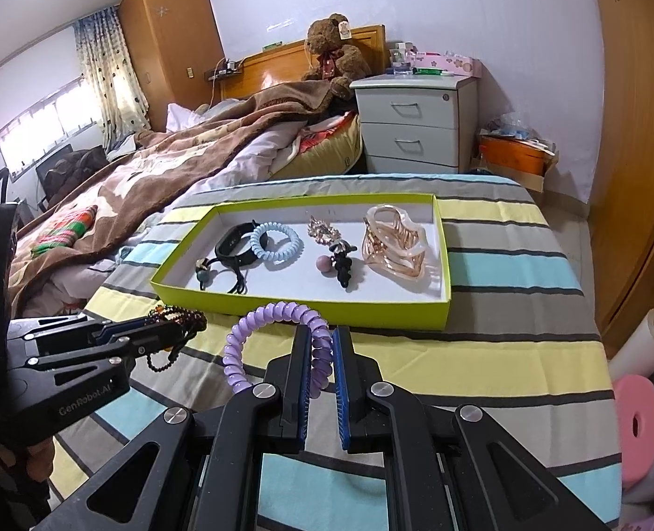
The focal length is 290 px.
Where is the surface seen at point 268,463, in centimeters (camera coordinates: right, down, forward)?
(-3.6, 12.5, 14.7)

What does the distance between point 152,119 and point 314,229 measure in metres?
2.741

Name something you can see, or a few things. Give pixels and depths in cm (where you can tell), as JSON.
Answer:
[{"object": "purple coil hair tie", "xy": [268, 317]}, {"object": "lime-green tray", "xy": [368, 315], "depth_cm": 20.2}]

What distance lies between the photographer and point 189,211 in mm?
447

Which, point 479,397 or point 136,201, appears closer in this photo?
point 479,397

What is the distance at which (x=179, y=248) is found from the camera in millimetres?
300

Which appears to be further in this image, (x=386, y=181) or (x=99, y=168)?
(x=99, y=168)

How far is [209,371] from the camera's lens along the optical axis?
0.207m

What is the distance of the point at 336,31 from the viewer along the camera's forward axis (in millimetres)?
937

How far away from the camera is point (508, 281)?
21.9 cm

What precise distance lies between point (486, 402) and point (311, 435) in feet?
0.378

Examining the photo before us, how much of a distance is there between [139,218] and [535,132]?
4.943 ft

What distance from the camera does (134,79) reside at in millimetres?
1781

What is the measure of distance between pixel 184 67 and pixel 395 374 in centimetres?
241.4

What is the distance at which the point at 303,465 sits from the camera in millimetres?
144

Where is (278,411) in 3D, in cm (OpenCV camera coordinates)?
(-1.4, 4.1, 7.3)

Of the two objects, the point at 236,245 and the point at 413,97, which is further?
the point at 413,97

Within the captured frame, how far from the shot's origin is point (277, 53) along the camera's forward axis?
1.441 meters
